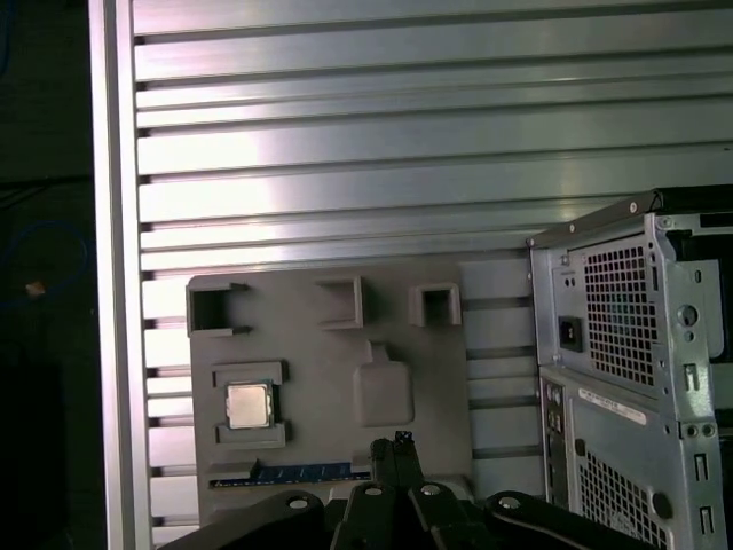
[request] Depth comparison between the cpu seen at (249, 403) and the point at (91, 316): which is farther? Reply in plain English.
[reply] The point at (91, 316), by depth.
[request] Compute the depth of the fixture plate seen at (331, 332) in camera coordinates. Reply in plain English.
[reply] I'd say 0.362 m.
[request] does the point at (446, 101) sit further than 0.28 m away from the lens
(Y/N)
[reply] Y
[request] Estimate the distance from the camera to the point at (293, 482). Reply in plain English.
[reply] 0.332 m from the camera.
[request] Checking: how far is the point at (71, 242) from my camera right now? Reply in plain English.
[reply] It's roughly 1.247 m from the lens.
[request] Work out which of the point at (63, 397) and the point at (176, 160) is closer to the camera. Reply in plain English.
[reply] The nearer one is the point at (176, 160).
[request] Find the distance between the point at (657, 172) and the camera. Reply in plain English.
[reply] Estimated at 0.372 m.
